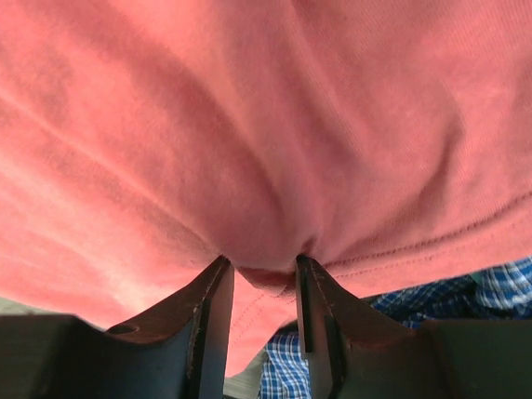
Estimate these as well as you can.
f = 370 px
1. from the fingertips, is the blue checked cloth at x=526, y=288 under 58 mm away
(yes/no)
No.
